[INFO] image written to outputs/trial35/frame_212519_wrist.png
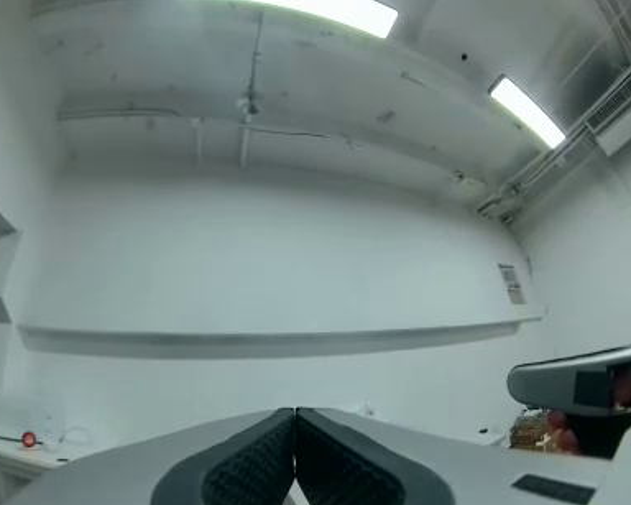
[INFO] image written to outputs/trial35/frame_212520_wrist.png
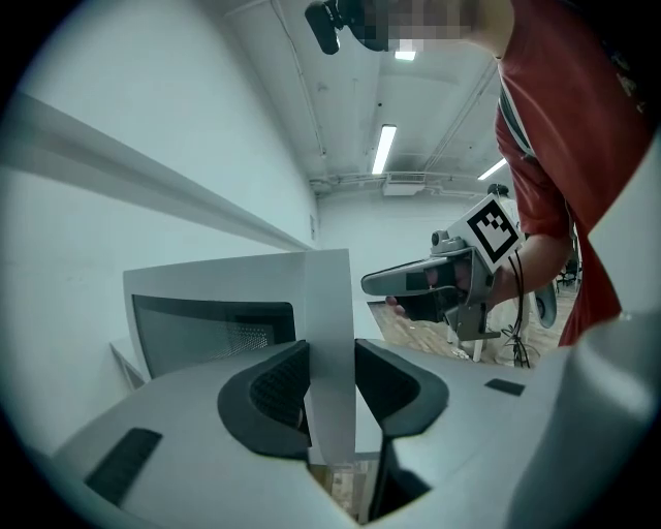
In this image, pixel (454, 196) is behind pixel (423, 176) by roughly fifty-seven centimetres.
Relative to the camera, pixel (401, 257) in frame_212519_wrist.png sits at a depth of two hundred twenty-nine centimetres.
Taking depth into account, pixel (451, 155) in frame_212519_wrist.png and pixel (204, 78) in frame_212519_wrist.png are two hundred sixty-three centimetres apart.
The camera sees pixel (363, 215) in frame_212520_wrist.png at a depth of four hundred two centimetres.
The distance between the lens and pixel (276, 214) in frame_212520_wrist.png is one hundred sixty centimetres.
